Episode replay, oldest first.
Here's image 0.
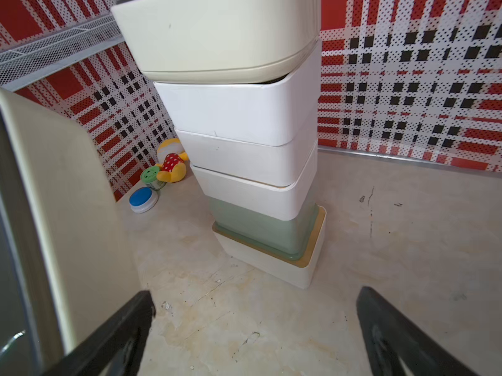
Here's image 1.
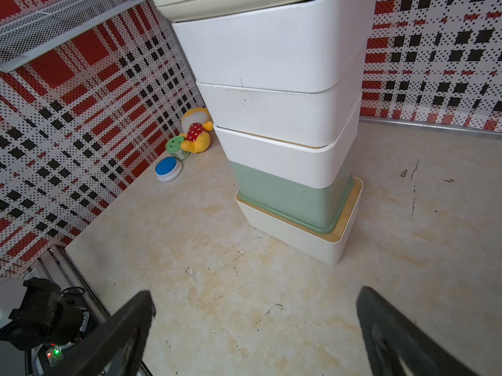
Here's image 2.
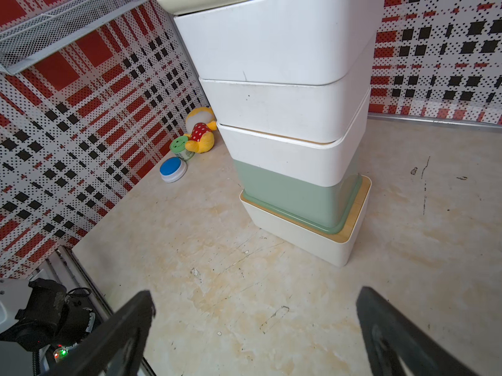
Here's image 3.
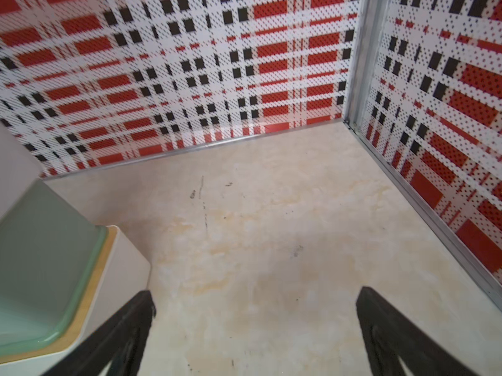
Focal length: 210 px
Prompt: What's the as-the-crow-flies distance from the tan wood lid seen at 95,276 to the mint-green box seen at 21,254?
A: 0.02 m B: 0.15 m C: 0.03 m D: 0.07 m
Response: D

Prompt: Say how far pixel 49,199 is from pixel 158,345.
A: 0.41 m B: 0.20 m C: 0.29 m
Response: B

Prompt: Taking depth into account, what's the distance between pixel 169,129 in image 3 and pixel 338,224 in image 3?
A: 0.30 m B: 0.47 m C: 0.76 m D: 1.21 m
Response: B

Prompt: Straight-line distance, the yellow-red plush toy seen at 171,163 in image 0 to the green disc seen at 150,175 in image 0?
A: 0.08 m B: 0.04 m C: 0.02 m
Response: A

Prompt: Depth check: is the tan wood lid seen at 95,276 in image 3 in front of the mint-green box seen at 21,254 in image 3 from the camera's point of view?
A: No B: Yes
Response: A

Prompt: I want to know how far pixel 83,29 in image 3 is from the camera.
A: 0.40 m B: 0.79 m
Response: A

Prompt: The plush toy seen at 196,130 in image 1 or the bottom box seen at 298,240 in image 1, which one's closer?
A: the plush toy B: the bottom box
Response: B

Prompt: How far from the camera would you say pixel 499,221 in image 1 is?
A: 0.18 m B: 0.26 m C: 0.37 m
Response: C

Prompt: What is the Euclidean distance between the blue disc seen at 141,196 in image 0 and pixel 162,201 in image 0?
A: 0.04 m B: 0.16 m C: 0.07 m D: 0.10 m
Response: C

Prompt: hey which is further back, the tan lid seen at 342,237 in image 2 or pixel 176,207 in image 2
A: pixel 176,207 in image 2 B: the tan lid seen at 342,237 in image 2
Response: A

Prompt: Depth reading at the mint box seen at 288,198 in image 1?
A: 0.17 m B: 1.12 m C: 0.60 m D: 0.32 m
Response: D

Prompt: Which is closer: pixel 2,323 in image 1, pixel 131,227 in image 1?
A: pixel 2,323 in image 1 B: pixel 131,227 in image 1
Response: A

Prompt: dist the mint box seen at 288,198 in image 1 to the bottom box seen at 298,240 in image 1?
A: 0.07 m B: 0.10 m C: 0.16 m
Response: B

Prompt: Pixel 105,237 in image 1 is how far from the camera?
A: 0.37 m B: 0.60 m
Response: B

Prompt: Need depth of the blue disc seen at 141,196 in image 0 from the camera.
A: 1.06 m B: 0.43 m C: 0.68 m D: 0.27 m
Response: C

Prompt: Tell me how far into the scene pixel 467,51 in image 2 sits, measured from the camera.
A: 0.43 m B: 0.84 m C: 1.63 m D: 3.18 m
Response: A

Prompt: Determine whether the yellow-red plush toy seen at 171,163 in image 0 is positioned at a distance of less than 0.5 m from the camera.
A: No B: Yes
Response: A

